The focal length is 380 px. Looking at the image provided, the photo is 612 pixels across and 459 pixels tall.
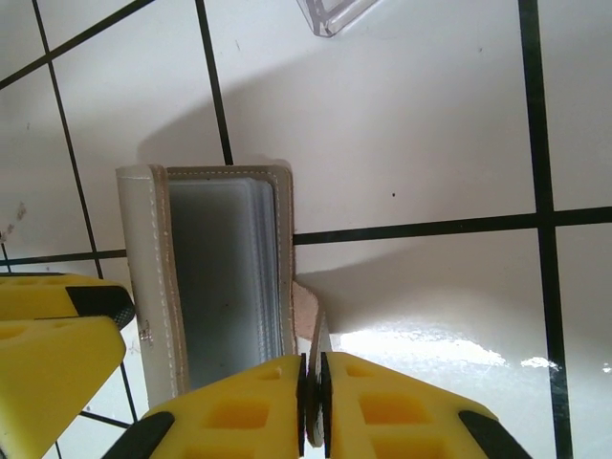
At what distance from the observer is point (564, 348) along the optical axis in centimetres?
10.0

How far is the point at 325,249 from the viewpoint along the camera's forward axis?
5.11 inches

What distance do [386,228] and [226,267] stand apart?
0.060m

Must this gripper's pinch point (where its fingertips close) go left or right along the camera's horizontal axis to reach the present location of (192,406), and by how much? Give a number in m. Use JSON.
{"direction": "left", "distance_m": 0.022}

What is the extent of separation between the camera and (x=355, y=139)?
117 millimetres

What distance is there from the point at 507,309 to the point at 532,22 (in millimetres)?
74

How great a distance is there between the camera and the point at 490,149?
100 millimetres

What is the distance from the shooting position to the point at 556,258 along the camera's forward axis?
0.097 metres

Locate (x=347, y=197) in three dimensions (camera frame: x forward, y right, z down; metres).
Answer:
(0.122, 0.014, -0.012)

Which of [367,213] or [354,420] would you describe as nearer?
[354,420]

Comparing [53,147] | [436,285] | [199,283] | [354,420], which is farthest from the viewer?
[53,147]

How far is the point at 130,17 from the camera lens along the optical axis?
0.152 metres

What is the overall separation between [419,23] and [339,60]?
2.4cm

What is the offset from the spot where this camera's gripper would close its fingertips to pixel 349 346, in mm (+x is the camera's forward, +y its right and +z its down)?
(40, 13, 5)

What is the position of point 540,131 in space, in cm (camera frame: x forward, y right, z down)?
(9.4, 5.9, -2.6)

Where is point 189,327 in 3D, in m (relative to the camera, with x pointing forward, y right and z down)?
(0.153, -0.047, 0.038)

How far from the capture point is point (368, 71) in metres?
0.111

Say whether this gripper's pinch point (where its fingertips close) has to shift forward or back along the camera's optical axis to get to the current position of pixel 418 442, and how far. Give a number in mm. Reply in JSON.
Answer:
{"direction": "back", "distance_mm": 35}

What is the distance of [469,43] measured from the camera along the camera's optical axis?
0.097m

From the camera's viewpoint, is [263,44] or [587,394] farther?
[263,44]

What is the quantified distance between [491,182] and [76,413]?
133 millimetres

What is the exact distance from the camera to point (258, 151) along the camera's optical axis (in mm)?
135

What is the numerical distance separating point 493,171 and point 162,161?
12.6cm

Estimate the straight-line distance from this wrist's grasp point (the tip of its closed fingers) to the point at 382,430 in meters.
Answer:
0.036

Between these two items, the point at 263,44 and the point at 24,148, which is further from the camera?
the point at 24,148

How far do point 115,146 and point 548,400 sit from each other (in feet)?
0.623

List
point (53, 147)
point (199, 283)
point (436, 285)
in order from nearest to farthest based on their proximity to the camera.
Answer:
point (436, 285) → point (199, 283) → point (53, 147)
